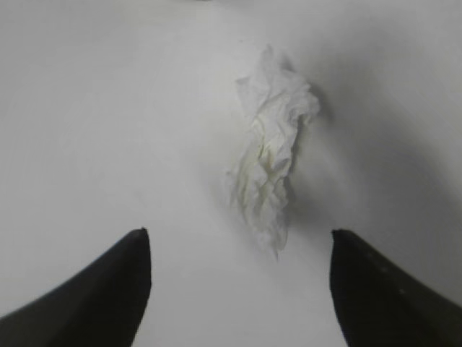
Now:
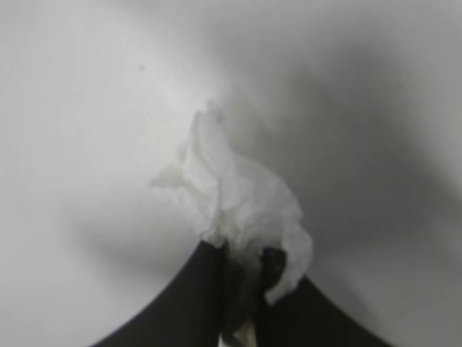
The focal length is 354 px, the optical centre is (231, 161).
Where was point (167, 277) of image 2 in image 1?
[230, 177]
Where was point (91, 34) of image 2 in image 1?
[195, 32]
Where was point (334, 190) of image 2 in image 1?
[330, 117]
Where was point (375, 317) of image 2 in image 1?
[360, 203]
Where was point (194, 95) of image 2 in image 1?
[249, 63]
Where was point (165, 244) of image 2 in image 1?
[229, 155]
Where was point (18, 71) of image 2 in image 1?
[155, 53]
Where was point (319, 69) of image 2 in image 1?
[318, 46]
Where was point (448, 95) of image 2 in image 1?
[392, 58]
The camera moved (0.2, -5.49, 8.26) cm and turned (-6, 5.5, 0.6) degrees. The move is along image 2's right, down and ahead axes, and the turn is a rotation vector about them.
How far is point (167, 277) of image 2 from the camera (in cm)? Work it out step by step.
Match in image 1: (230, 177)
Lens distortion: small
Corrected for the turn = (230, 177) rotated by (6, -5.5, -0.6) degrees = (196, 140)
Disparity in y = 140 − 277 = -137 px
Pixels from centre = 140 − 161 = -21 px
Depth = (focal length × move down − pixels from centre × move ahead) ÷ disparity = (354 × (-5.49) − (-21) × 8.26) ÷ (-137) = (-1943.46 − (-173.46)) ÷ (-137) = -1770 ÷ (-137) = 12.9 cm
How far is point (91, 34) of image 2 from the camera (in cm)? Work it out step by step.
Match in image 1: (195, 32)
Lens distortion: small
Corrected for the turn = (195, 32) rotated by (6, -5.5, -0.6) degrees = (156, -14)
Disparity in x = 156 − 91 = 65 px
Pixels from centre = 156 − 231 = -75 px
Depth = (focal length × move right − pixels from centre × move ahead) ÷ disparity = (354 × 0.2 − (-75) × 8.26) ÷ 65 = (70.8 − (-619.5)) ÷ 65 = 690.3 ÷ 65 = 10.6 cm
